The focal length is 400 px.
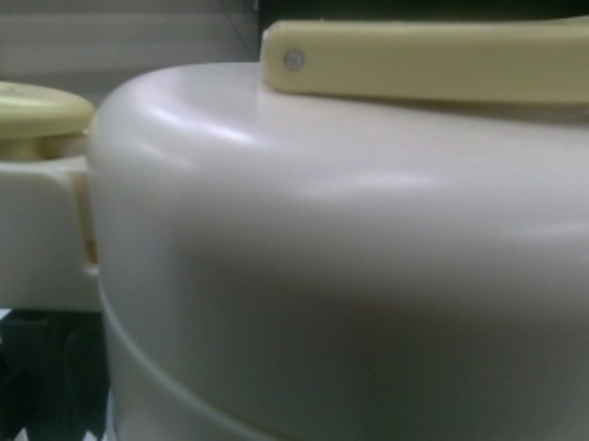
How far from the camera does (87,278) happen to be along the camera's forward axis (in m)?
0.07

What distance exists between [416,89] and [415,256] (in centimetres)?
3.1

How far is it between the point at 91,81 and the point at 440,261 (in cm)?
141.1

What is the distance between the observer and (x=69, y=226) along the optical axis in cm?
6.4

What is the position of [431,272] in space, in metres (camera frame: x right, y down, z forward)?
(0.016, 0.006, 0.048)

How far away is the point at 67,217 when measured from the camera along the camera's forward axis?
0.209ft

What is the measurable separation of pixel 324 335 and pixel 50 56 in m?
1.37

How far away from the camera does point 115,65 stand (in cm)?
124.3

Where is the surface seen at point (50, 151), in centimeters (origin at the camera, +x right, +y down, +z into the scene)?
(-4.1, -1.2, 6.6)

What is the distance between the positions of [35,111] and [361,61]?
0.05 m

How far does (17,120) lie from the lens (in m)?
0.06

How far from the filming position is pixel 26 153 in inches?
2.55

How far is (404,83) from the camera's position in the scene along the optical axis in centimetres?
6.4

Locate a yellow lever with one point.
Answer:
(473, 59)

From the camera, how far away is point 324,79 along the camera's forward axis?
0.222 ft
